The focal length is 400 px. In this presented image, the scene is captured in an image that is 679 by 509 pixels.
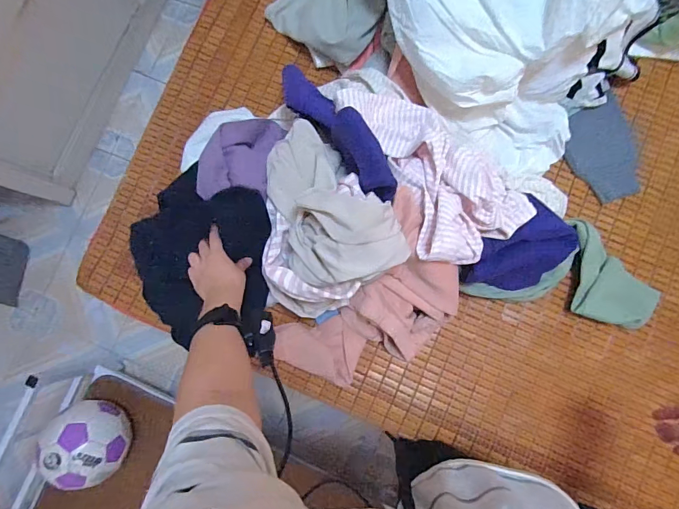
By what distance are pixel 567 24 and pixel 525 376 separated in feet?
1.915

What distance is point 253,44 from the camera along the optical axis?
87.0cm

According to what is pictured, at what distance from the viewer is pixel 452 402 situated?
74.0cm

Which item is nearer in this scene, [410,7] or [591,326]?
[410,7]

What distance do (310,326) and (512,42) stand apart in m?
0.589

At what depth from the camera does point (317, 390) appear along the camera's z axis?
757 mm

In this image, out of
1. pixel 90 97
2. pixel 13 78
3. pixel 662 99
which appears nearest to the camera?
pixel 662 99

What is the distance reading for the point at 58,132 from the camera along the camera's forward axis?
130.4 centimetres

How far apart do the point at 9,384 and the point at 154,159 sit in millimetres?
1138

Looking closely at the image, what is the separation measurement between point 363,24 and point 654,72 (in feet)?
1.912

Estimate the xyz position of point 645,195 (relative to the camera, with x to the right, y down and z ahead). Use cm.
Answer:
(59.1, -11.4, 76.7)

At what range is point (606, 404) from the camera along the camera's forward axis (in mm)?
722

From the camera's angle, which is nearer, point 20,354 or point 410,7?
point 410,7

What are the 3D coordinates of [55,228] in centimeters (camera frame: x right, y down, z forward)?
(-99.8, -9.2, 139.3)

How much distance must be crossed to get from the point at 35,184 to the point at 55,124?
0.207m

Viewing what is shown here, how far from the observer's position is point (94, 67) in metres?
1.313

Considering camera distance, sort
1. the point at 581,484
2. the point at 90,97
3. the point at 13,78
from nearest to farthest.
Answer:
the point at 581,484
the point at 13,78
the point at 90,97

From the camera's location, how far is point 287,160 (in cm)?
62.5

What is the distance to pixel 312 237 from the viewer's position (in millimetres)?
561

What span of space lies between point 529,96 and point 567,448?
64.6 cm

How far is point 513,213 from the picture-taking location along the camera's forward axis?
0.638 m

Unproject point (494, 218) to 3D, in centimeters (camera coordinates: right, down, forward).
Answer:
(23.9, -5.6, 61.2)

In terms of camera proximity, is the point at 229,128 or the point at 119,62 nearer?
the point at 229,128
